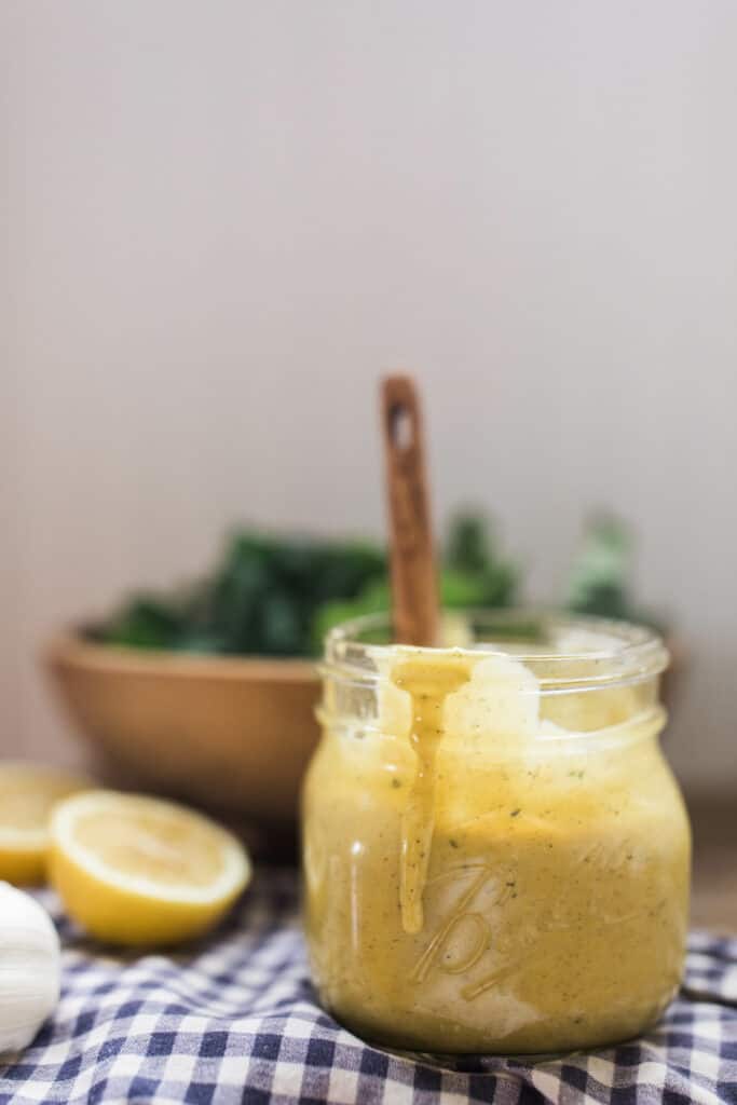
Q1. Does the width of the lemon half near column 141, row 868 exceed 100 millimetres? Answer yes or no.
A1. no

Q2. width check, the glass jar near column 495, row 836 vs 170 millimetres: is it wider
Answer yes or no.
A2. no

